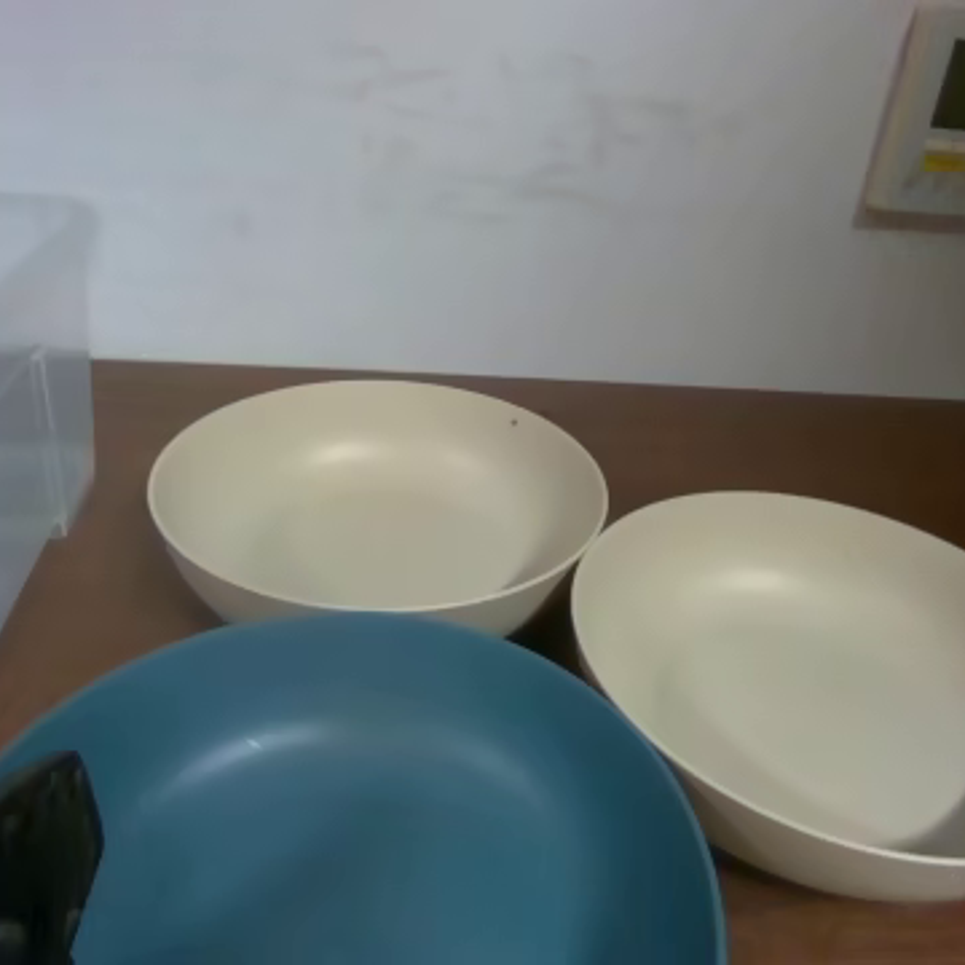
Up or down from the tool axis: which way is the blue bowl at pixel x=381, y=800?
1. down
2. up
1.
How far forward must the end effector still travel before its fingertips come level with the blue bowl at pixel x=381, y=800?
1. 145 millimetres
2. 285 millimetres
1.
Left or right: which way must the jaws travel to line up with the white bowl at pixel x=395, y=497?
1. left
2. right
1.
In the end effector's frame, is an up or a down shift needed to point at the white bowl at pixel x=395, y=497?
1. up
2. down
2.
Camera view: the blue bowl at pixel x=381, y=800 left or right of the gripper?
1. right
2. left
2.
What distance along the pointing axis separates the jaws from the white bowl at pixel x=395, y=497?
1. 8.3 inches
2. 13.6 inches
2.
